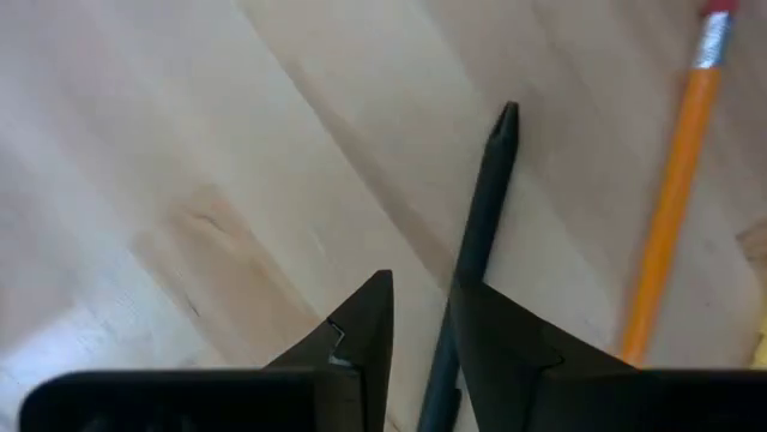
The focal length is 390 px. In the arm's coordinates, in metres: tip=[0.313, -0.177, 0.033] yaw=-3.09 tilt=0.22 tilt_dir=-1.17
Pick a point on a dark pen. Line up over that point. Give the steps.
Dark pen: pixel (481, 228)
Spot straight below the gripper: (422, 261)
Offset right in the image ≈ 0.021 m
Offset up in the image ≈ 0.012 m
Image right, in the arm's axes = (cos(yaw), sin(yaw)) = (cos(-3.09), sin(-3.09)) = (-0.999, -0.052)
Image up, in the arm's axes = (-sin(yaw), cos(yaw)) = (0.052, -0.999)
Move = offset right × image right + offset up × image up = 0.021 × (-0.999, -0.052) + 0.012 × (0.052, -0.999) = (-0.020, -0.013) m
Goal = tip + move = (0.313, -0.177) + (-0.020, -0.013) = (0.293, -0.190) m
Length of the move = √((-0.020)² + (-0.013)²) = 0.024 m
Already lined up (within 0.02 m)? 0.024 ≥ 0.02, so no
